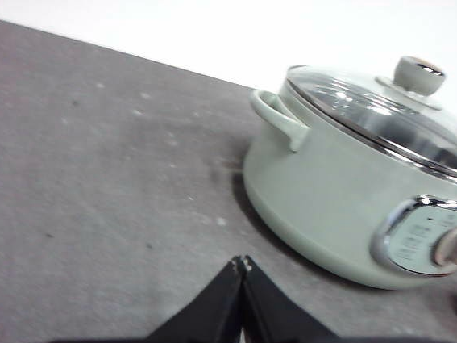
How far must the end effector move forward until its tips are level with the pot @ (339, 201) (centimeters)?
The forward distance from the fingertips along the approach axis to the pot @ (339, 201) is 16.8 centimeters.

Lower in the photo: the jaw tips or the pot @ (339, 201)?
The jaw tips are lower in the photo.

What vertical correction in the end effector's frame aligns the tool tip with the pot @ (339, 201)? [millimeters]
The up/down offset of the pot @ (339, 201) from the tool axis, in the gripper's frame, is 40 millimeters down.

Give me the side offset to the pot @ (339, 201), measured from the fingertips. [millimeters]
Relative to the jaws, the side-to-side position of the pot @ (339, 201) is 82 millimeters to the right.

